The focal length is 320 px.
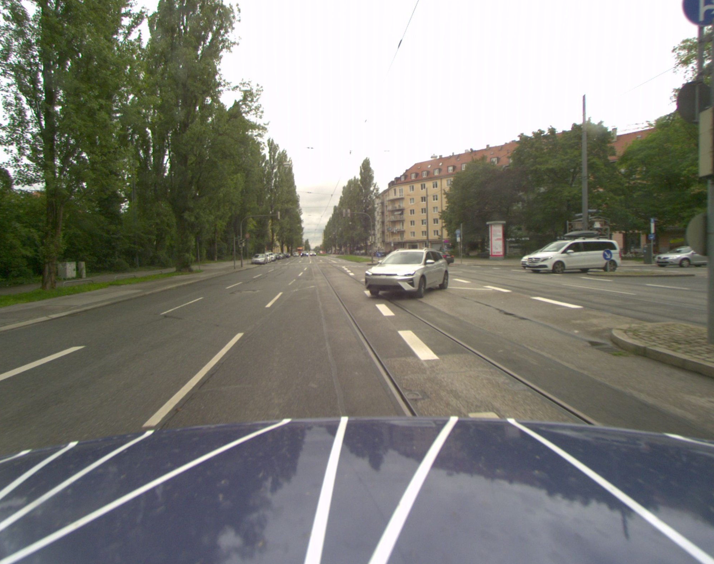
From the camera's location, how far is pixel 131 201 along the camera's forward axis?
106ft

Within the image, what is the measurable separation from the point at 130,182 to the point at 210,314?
9578 mm

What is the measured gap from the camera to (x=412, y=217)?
7883 centimetres

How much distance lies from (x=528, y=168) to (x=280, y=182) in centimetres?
3993

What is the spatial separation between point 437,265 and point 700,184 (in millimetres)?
7624

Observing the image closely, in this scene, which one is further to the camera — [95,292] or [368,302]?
[95,292]

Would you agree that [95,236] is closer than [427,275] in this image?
No

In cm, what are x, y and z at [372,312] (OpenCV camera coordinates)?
(38, 77, 849)

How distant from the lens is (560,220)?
36423mm

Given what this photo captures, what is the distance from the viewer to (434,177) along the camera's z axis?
73.8 m

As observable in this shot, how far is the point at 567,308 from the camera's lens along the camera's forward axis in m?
8.49

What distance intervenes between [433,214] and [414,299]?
6885 centimetres

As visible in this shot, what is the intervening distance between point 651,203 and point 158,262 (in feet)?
167

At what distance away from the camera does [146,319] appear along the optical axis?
858 centimetres

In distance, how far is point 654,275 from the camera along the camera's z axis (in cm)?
1604

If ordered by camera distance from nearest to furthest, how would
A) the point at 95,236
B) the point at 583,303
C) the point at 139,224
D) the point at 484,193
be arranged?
the point at 583,303
the point at 95,236
the point at 139,224
the point at 484,193

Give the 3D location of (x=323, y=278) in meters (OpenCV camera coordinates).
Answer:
(-1.98, -0.26, 18.80)

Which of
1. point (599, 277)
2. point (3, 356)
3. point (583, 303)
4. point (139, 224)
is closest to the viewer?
point (3, 356)

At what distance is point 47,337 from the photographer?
7.26 m

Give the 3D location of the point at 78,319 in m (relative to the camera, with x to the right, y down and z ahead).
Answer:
(-8.25, 1.08, 9.39)

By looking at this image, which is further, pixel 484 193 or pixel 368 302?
pixel 484 193

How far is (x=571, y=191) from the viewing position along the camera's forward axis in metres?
34.1

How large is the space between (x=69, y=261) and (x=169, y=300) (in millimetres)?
14460
